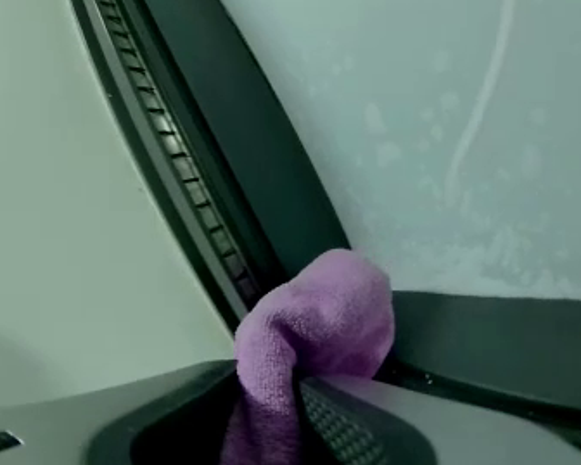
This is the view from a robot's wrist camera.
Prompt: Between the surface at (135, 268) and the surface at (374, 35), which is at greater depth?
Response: Farther: the surface at (135, 268)

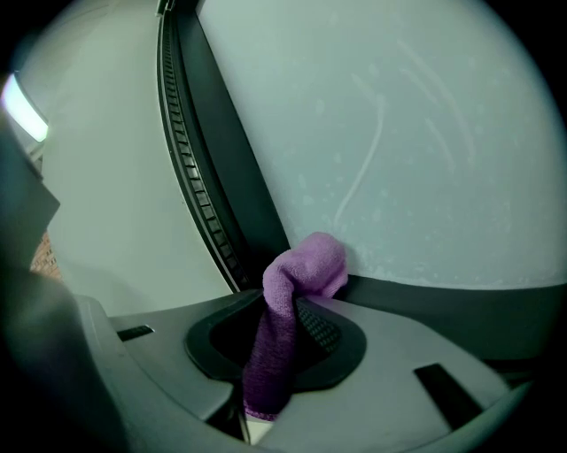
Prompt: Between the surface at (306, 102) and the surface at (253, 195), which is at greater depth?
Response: Farther: the surface at (253, 195)

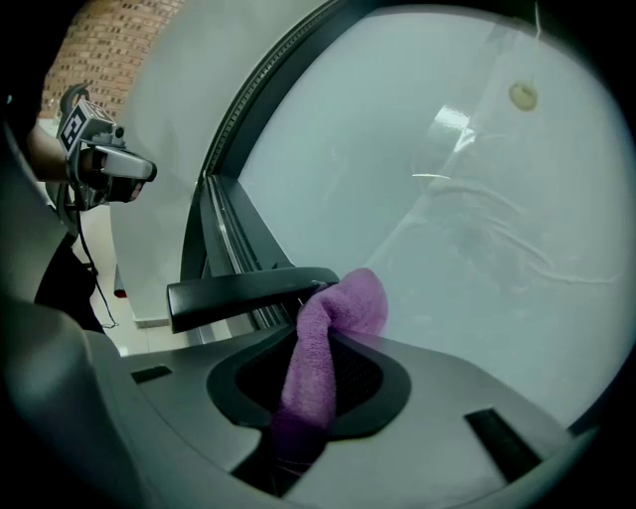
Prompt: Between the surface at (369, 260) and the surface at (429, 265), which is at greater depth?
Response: Farther: the surface at (369, 260)

